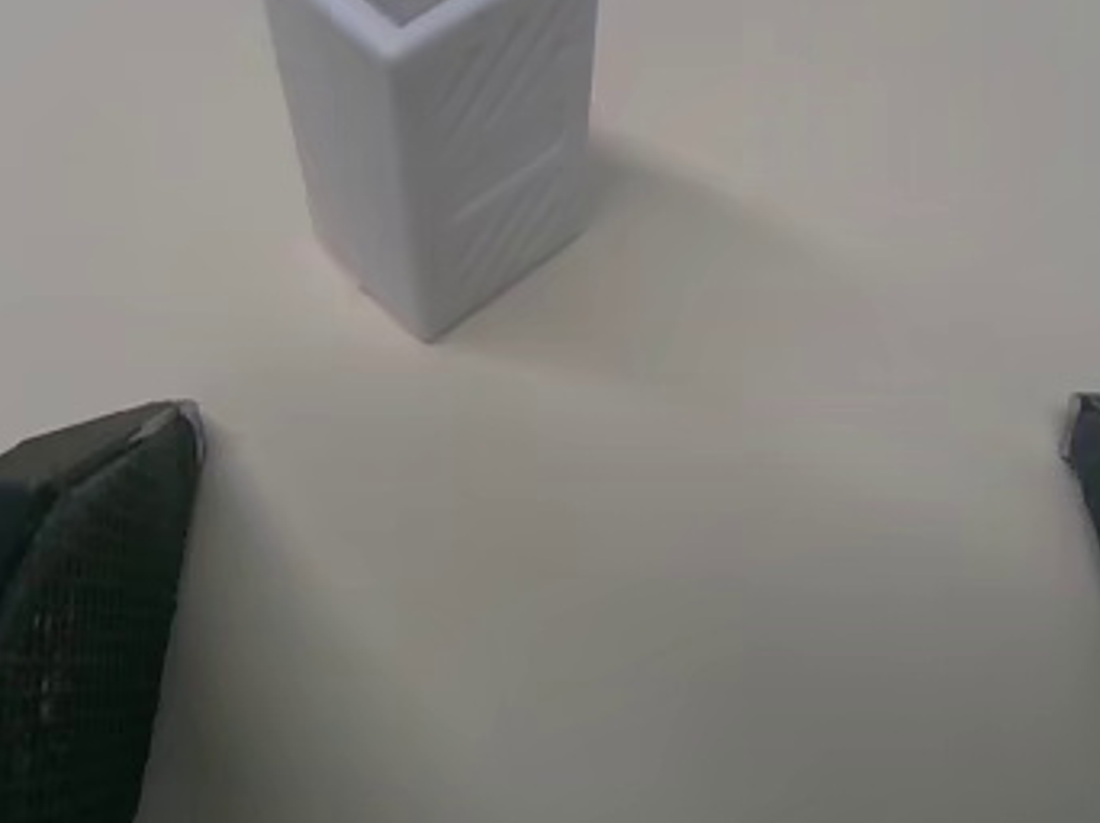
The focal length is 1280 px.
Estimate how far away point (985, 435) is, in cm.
10.6
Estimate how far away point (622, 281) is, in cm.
11.5
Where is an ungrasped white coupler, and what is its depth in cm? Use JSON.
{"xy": [432, 81], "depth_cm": 8.9}
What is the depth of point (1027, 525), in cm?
10.2
